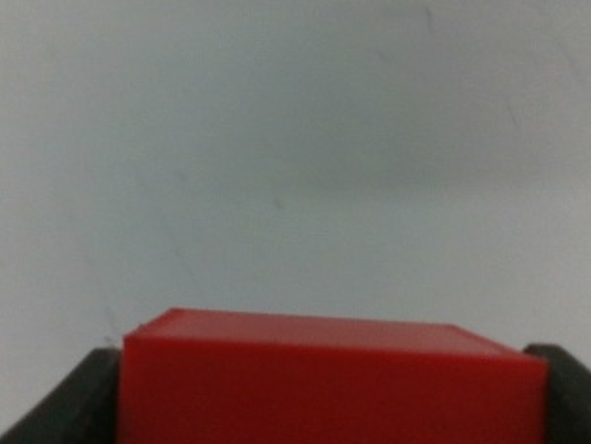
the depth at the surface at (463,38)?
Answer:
24.7cm
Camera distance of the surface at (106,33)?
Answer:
24.3cm
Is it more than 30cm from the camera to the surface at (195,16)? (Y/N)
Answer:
N
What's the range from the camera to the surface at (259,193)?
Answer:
23.9cm
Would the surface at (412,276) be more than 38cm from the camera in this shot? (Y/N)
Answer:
N
